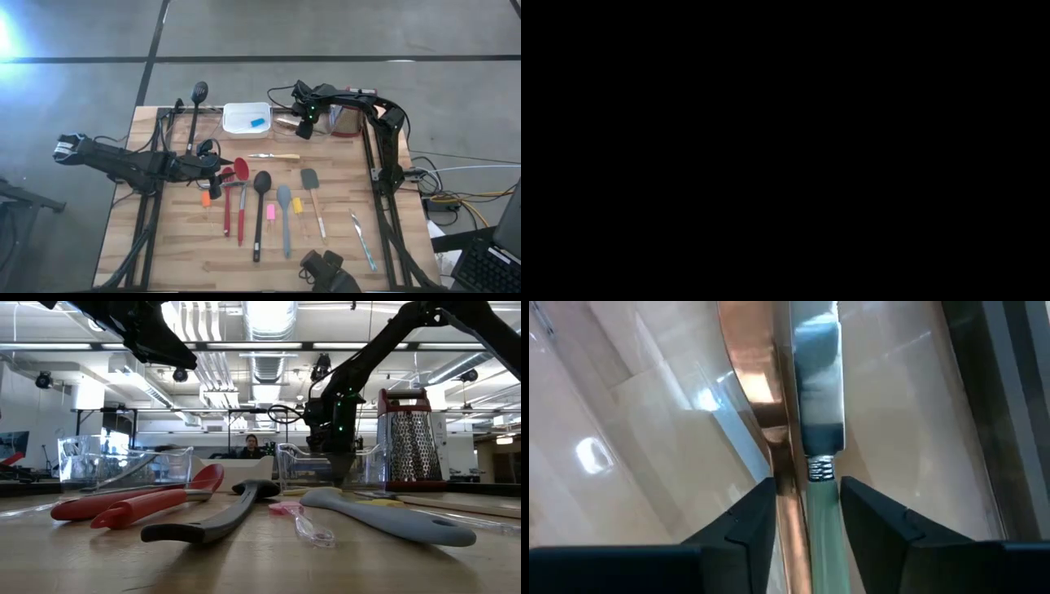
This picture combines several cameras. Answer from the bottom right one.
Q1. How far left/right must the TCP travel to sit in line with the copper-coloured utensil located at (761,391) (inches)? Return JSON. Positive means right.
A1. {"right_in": -0.8}

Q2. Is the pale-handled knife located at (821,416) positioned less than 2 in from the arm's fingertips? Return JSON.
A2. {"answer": true}

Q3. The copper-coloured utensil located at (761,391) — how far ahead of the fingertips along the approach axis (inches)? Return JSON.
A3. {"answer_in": 0.5}

